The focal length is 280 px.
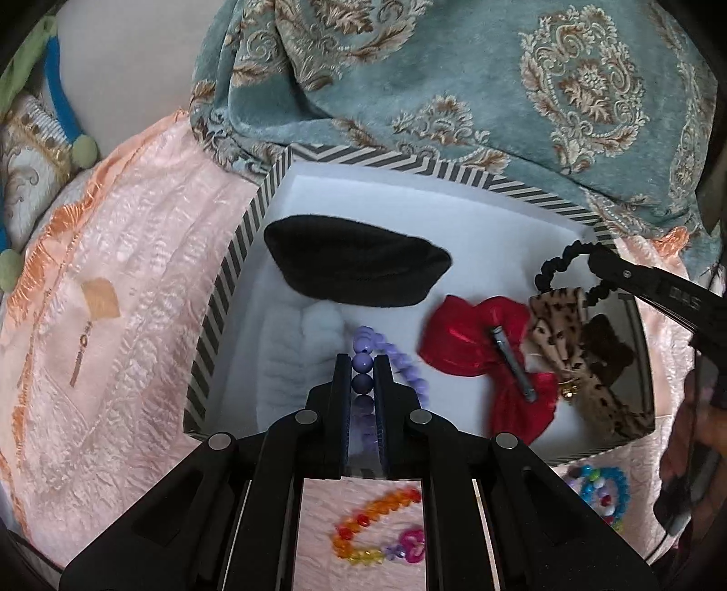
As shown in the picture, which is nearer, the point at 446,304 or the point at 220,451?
the point at 220,451

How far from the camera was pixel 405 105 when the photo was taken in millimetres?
251

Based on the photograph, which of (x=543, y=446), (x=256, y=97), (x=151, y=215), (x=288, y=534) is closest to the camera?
(x=288, y=534)

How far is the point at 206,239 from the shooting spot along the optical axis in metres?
0.189

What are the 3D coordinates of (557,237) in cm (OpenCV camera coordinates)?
(20.2, -6.1, 23.0)

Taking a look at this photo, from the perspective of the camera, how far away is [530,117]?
22.5cm

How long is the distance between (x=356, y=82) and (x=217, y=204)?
0.198 m

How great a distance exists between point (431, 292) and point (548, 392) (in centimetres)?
10.7

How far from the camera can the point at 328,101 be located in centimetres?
25.3

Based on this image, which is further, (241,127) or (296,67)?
(241,127)

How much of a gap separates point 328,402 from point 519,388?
12.2 centimetres

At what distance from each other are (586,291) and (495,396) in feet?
0.519

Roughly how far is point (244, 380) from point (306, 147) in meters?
0.189

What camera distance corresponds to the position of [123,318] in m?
0.166

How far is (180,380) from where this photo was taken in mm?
143

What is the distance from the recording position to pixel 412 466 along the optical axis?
0.063 metres

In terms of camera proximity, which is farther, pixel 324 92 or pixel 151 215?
pixel 324 92

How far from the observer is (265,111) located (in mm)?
247

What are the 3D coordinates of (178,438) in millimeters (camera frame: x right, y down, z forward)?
(-109, 85, 127)

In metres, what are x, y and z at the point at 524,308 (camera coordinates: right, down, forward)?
(0.112, 0.007, 0.167)

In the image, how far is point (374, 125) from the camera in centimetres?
25.8

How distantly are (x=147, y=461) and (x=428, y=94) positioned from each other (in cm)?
39.8

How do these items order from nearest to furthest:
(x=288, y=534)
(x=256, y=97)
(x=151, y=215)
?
(x=288, y=534), (x=151, y=215), (x=256, y=97)
